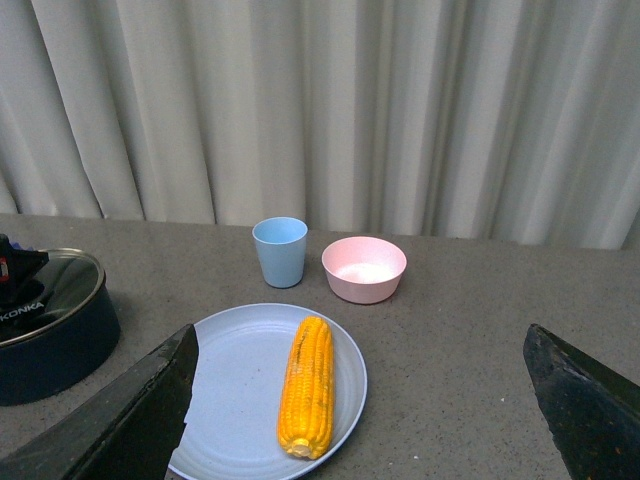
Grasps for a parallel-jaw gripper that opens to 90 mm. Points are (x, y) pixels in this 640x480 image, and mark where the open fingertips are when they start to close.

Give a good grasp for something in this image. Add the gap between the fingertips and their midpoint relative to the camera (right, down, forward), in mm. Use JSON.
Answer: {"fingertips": [[249, 259], [314, 254]], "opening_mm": 89, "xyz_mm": [-52, 17, 548]}

